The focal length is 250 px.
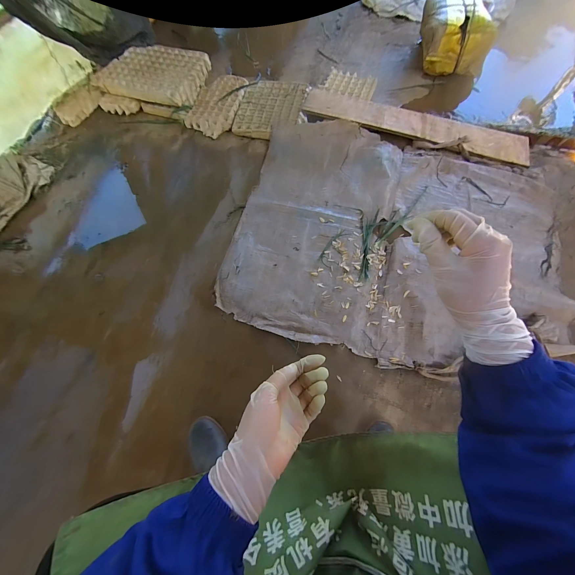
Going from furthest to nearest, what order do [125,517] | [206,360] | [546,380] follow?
[206,360] > [125,517] > [546,380]

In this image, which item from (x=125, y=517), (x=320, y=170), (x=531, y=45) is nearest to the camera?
(x=125, y=517)

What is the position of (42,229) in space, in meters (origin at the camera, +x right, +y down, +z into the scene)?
(-0.918, -0.218, 0.953)

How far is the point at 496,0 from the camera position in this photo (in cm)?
142.5

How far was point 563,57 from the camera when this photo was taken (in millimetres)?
1168

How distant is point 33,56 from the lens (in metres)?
0.963

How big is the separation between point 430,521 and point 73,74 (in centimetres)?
187.2

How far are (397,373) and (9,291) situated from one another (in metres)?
1.349

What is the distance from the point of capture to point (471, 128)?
1.027 metres

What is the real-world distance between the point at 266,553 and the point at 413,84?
1690 millimetres

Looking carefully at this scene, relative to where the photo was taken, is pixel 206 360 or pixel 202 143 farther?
pixel 202 143

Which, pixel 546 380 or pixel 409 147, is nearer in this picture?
pixel 546 380

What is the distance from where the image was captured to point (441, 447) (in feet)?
1.013

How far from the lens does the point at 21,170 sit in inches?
37.44

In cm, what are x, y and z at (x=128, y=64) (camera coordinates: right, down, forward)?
(-69.2, -97.1, 110.5)

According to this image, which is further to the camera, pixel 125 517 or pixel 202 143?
pixel 202 143

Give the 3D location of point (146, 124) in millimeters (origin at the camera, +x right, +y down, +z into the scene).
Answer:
(-612, -707, 1100)

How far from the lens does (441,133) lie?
101.3cm

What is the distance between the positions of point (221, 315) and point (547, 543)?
27.59 inches

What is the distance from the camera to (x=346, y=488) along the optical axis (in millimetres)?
372

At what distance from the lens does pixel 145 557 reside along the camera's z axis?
0.191 meters

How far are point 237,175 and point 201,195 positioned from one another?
18.6cm

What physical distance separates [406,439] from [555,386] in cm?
18.6
